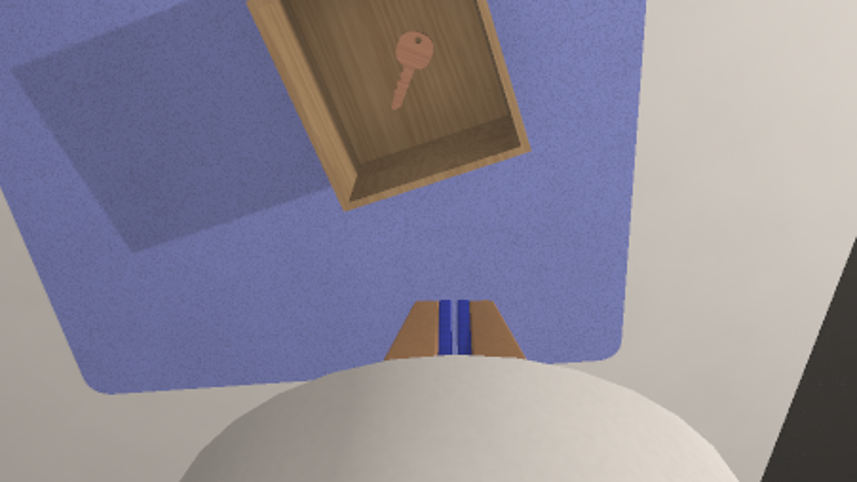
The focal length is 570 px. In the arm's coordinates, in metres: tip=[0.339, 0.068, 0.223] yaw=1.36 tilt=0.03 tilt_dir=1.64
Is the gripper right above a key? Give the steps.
Key: at (411, 61)
Going straight down, the gripper lands at: (441, 62)
Error right in the image ≈ -0.018 m
Error up in the image ≈ 0.002 m
Image right, in the arm's axes = (cos(yaw), sin(yaw)) = (cos(1.36), sin(1.36)) = (0.209, 0.978)
Image up, in the arm's axes = (-sin(yaw), cos(yaw)) = (-0.978, 0.209)
Move = error right * image right + error up * image up = -0.018 * (0.209, 0.978) + 0.002 * (-0.978, 0.209) = (-0.006, -0.017) m
Target = tip + move = (0.339, 0.068) + (-0.006, -0.017) = (0.333, 0.051) m
Distance to move = sqrt((-0.006)^2 + (-0.017)^2) = 0.018 m
Lined up (within 0.02 m)? 0.018 < 0.02, so yes
